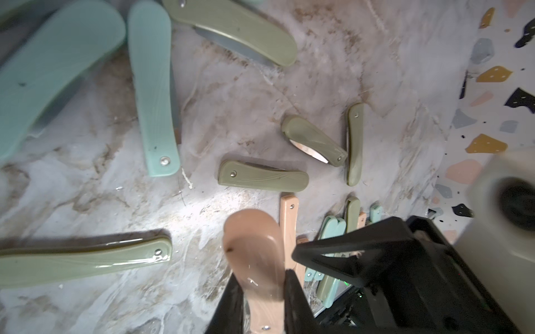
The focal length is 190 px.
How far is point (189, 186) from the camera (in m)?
0.155
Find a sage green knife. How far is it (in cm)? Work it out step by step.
Location: (238, 174)
Opposite edges: (262, 189), (264, 166)
Size in pixels = sqrt((264 - 262)**2 + (189 - 166)**2) = 23 px
Actual size ~ 2.1 cm
Depth = focal length * actual size / size in pixels = 190 * 2.1 / 23 = 17.3 cm
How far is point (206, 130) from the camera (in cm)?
14.7
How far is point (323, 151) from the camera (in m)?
0.205
